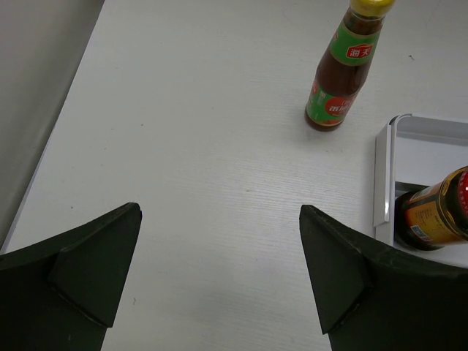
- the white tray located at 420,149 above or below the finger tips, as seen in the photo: above
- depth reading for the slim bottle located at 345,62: 27.0 centimeters
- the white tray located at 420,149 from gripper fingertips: 32.8 centimeters
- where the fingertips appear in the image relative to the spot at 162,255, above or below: above
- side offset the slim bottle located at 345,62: 11.5 centimeters right
